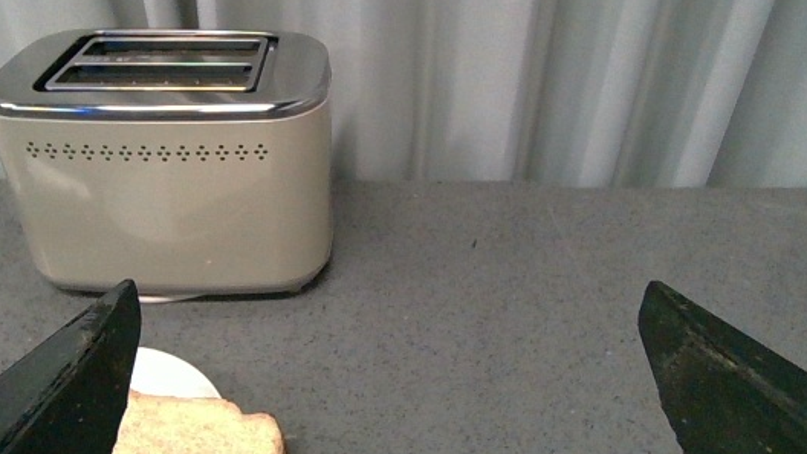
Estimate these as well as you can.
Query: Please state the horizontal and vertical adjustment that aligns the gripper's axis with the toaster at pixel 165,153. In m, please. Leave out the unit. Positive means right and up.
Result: -0.12, -0.14
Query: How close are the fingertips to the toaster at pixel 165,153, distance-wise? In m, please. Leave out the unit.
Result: 0.35
